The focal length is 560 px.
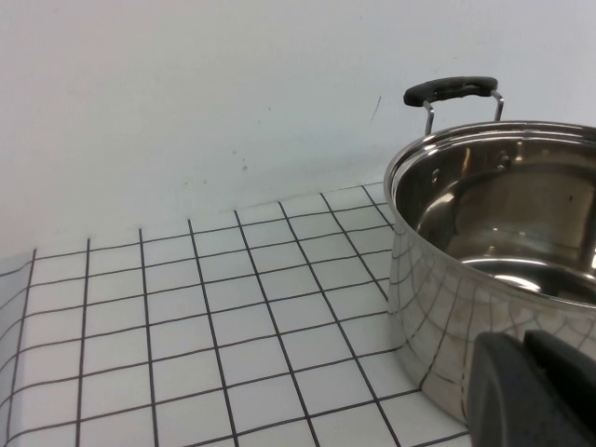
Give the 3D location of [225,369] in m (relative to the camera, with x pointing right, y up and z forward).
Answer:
(-0.050, -0.101, 0.410)

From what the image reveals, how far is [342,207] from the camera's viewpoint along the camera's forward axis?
0.600m

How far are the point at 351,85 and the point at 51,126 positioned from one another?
0.278m

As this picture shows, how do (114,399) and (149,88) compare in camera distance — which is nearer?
(114,399)

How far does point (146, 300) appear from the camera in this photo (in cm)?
47.5

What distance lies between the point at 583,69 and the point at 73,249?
0.579 m

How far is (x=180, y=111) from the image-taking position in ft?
1.684

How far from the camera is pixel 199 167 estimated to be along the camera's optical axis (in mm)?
551

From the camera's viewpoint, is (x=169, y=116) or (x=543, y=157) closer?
(x=543, y=157)

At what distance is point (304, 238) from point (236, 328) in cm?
13.8

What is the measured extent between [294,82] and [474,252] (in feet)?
0.746

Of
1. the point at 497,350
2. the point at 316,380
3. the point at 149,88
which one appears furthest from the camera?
the point at 149,88

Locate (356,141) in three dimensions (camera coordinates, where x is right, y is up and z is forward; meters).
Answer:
(0.065, 0.095, 0.593)

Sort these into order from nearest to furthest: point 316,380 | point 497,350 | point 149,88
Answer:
1. point 497,350
2. point 316,380
3. point 149,88

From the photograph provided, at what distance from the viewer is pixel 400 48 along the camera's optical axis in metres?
0.550

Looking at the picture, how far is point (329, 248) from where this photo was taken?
537 millimetres

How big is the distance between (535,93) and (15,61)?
0.524 metres

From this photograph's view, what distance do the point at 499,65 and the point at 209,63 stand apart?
308 mm

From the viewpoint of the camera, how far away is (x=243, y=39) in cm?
49.6

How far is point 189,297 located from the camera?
0.477m

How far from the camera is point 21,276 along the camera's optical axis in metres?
0.509

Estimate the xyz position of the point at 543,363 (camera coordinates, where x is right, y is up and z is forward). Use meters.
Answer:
(0.042, -0.022, 0.096)

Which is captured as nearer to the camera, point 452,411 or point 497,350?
point 497,350
